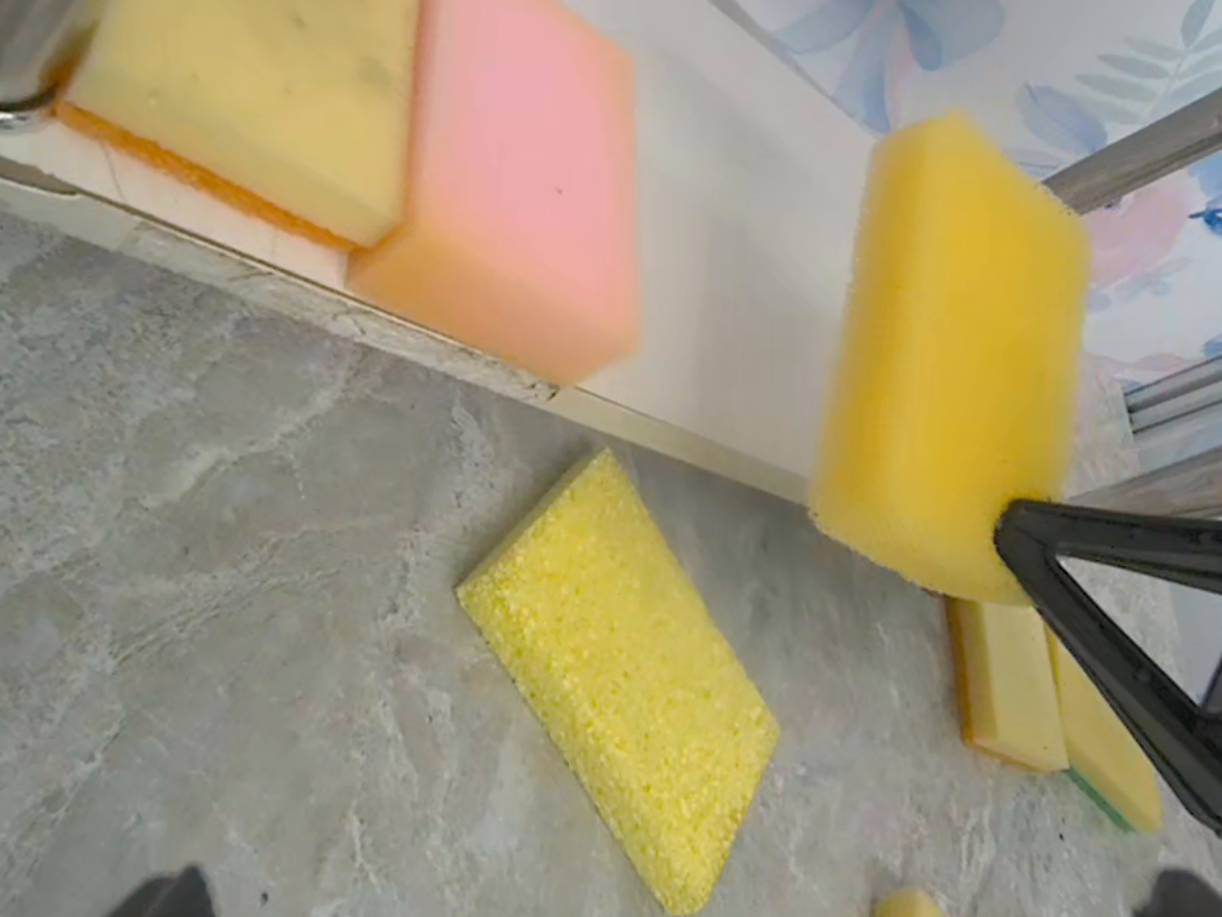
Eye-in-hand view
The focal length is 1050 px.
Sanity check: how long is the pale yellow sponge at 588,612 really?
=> I'd say 12.3 cm.
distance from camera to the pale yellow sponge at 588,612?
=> The camera is 33.7 cm from the pale yellow sponge at 588,612.
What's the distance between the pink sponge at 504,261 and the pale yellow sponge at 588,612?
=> Around 13.2 cm, point to point.
